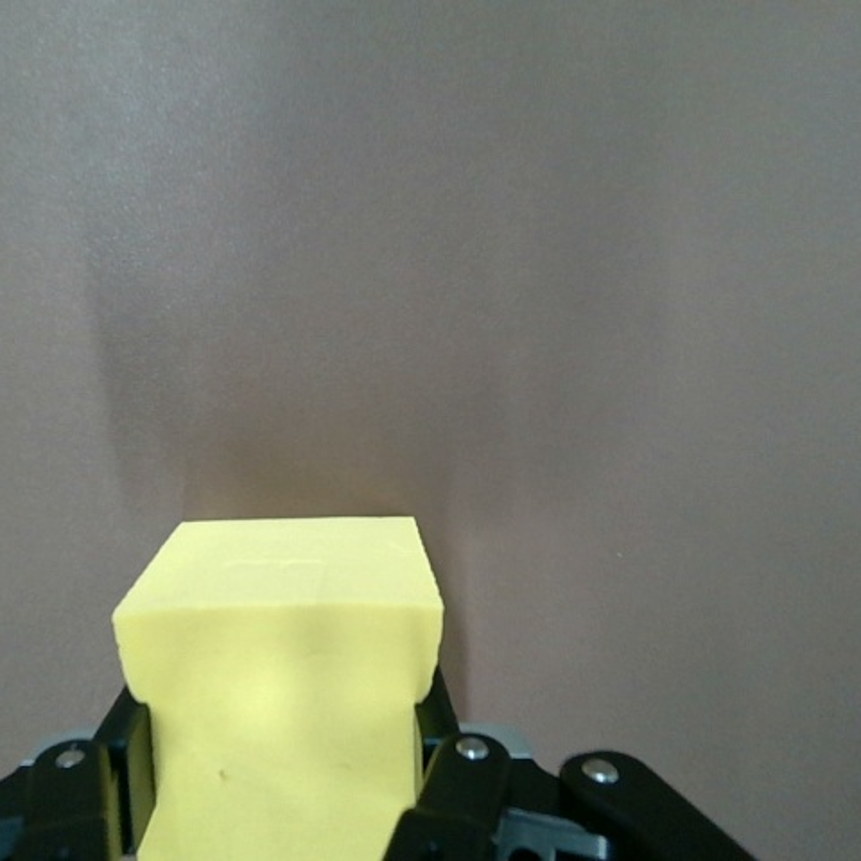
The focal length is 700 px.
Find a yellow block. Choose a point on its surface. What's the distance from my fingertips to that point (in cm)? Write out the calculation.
Where the fingertips would meet: pixel (288, 686), depth ≈ 16.4 cm
Yellow block: pixel (280, 641), depth ≈ 12.6 cm
Ahead = object depth - fingertip depth = 12.6 - 16.4 = -3.8 cm
Right of the fingertips ≈ 0.1 cm
Down from the fingertips ≈ -2.2 cm
Straight-line distance = √(ahead² + right² + down²) = √((-3.8)² + 0.1² + (-2.2)²) = 4.4 cm
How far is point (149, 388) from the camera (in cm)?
18.2
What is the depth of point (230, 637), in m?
0.126
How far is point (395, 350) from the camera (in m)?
0.182
